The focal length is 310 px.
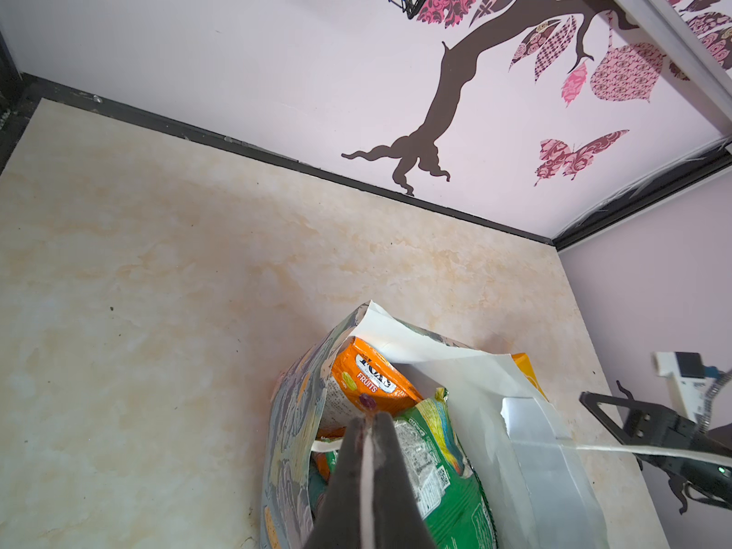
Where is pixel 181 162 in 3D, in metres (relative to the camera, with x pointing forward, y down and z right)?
(0.439, -0.153, -0.268)

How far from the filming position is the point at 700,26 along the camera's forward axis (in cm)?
43.1

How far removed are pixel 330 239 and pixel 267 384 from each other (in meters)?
0.23

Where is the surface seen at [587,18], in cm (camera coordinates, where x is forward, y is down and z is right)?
(41.4, -33.4, 30.9)

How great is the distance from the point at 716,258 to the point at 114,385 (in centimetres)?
106.9

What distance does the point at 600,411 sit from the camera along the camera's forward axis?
16.64 inches

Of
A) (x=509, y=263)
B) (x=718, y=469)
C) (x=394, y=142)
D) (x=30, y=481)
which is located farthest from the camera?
(x=509, y=263)

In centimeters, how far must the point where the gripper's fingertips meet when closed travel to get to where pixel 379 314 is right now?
10.2

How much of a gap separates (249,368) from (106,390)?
0.448ft

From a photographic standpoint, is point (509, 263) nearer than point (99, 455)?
No

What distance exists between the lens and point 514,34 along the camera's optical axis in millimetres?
424

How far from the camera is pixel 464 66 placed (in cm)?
46.0

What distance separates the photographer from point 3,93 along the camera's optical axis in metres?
0.38

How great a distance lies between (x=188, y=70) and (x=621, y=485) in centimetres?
103.3

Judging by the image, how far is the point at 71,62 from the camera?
15.23 inches

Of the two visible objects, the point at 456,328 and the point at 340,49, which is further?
the point at 456,328

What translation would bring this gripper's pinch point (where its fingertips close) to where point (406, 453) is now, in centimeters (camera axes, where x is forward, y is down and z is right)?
(11.6, 6.6, 2.8)

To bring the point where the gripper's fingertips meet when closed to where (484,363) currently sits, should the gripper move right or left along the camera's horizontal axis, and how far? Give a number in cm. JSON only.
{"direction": "right", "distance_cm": 8.7}

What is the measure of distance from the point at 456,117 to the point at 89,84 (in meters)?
0.56

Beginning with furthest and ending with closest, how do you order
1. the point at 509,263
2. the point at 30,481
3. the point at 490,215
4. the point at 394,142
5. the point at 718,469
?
1. the point at 490,215
2. the point at 509,263
3. the point at 394,142
4. the point at 718,469
5. the point at 30,481

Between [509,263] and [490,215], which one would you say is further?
[490,215]

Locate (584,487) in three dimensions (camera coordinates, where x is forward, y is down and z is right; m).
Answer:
(0.206, 0.130, 0.143)

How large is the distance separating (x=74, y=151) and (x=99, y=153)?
0.077 ft

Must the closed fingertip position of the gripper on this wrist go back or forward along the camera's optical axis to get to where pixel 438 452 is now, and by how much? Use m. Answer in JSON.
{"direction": "forward", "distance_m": 0.128}

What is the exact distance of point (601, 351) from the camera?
81.1 centimetres

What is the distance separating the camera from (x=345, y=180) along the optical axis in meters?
0.61

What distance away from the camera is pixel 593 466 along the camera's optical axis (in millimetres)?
615
